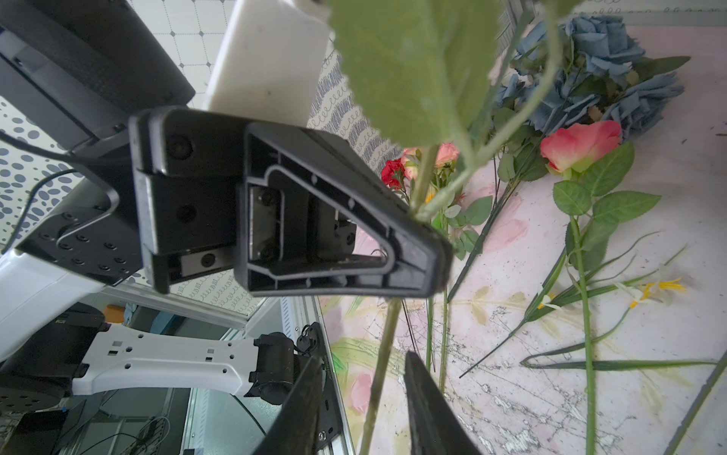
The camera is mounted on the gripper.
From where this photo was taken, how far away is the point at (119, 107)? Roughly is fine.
Roughly 13 centimetres from the viewpoint.
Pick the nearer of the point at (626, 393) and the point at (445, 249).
the point at (445, 249)
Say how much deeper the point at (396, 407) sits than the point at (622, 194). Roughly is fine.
Approximately 11 centimetres.
